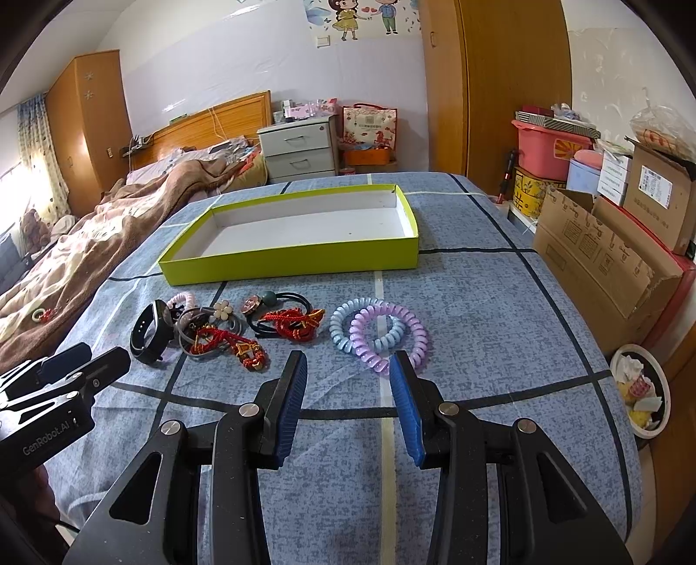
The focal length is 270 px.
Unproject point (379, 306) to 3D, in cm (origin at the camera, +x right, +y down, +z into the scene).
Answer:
(2.4, 1.0, 18.7)

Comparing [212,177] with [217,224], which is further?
[212,177]

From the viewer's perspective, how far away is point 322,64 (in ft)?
4.286

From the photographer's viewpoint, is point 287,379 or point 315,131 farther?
point 315,131

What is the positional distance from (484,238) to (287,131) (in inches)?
51.81

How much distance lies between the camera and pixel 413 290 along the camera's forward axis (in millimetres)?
221

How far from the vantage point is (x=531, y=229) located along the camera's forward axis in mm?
818

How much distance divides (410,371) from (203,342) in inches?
6.40

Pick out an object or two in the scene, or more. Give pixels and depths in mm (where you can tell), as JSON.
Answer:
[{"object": "bedspread", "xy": [479, 313], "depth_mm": 191}, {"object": "blue coil", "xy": [344, 330]}, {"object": "flower charm", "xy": [224, 311], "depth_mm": 202}, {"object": "purple coil", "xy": [419, 337], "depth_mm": 173}, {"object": "shallow green box", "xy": [292, 261], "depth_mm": 238}]

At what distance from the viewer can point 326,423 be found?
14.0cm

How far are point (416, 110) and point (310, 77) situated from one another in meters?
0.754

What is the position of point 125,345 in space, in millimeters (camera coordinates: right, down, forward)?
(-224, 54, 198)

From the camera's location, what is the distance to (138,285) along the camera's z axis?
0.276 meters

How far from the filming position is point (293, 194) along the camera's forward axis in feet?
1.141

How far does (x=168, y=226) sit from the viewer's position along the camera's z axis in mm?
421

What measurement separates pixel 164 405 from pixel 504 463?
0.201 metres

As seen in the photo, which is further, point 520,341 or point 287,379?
point 520,341

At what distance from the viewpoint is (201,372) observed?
0.558 ft
